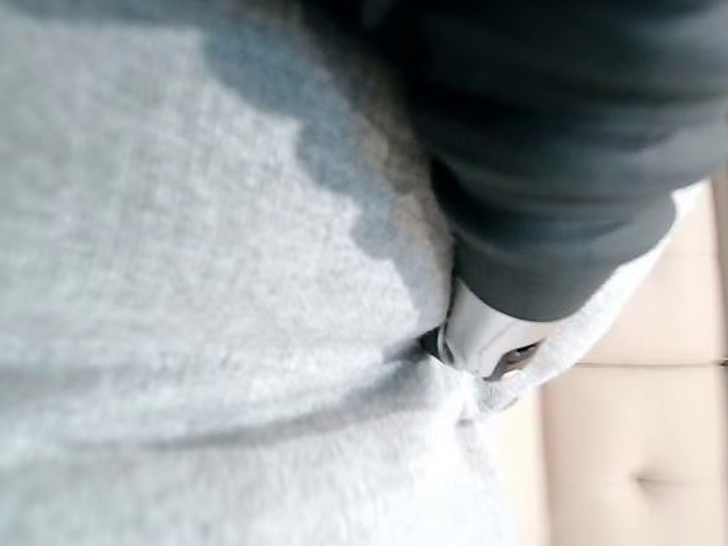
Q: Could you check which is nearer to the camera, the grey fabric at (161, 297) or the dark cover at (582, 127)? Tell me briefly.
A: Looks like the dark cover.
Q: Roughly how much farther back than the point at (199, 481) is the point at (657, 411)? Tell me briefly.
A: The point at (657, 411) is farther by 723 mm.
Q: Estimate depth: the point at (70, 287). Tell me briefly.
A: That's 70 mm.
Q: Less than 34 mm from the camera: is that where the point at (215, 253) is?
A: No.
Q: Camera-to-point at (329, 50) range? Tell me briefly.
A: 68 mm or so.
Q: what depth is the point at (165, 362) at
Tell me briefly.
A: Around 80 mm.
